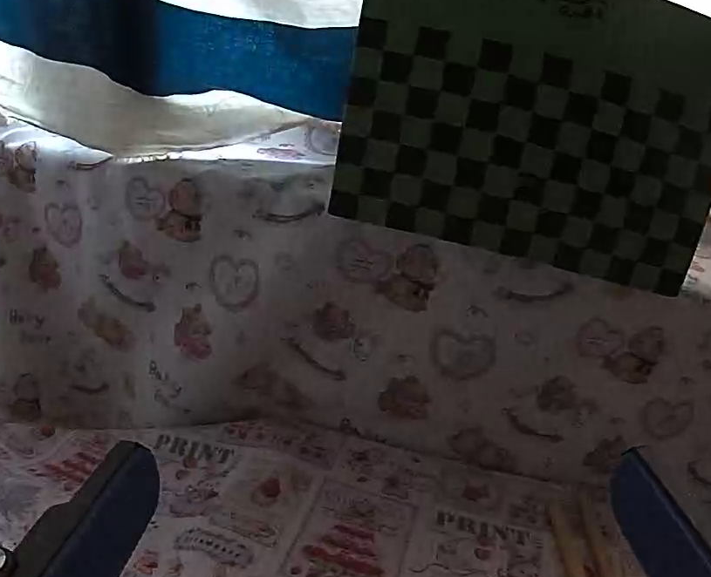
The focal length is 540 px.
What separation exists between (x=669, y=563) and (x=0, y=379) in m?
0.409

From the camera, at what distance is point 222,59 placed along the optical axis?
0.283m

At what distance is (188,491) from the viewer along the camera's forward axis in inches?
10.76

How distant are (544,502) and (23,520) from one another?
0.958ft

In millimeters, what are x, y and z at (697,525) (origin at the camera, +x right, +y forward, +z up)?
(57, 70, -40)

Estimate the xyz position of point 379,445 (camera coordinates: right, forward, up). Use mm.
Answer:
(14, 314, -95)

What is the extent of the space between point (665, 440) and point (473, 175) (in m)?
0.205

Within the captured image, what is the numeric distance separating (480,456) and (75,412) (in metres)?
0.296

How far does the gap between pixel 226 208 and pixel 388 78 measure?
0.117 metres

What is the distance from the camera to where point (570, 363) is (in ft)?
0.897

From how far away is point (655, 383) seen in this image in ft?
0.875

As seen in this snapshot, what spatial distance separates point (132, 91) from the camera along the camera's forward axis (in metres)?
0.285

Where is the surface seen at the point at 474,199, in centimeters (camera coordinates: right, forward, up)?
(5.2, 23.0, 3.9)

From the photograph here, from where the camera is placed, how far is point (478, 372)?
285 mm

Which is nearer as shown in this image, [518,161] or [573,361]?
[518,161]

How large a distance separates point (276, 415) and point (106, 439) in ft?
0.375

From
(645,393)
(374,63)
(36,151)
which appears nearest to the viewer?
(374,63)

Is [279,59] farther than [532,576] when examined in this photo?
Yes

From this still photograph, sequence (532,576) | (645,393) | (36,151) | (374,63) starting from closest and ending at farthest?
(374,63)
(532,576)
(645,393)
(36,151)

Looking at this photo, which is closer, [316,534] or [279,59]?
[316,534]

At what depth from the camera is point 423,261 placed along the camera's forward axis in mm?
269

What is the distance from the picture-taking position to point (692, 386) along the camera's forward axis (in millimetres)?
263

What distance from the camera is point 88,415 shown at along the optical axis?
0.363 m
